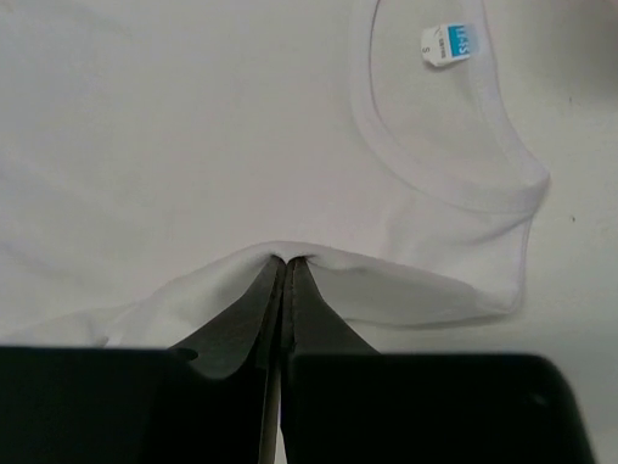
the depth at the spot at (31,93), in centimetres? 34.3
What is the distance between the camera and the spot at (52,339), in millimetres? 321
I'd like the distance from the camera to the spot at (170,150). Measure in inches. 12.3
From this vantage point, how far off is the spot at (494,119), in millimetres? 267
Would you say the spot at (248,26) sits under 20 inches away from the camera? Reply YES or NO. YES
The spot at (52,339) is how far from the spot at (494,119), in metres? 0.314
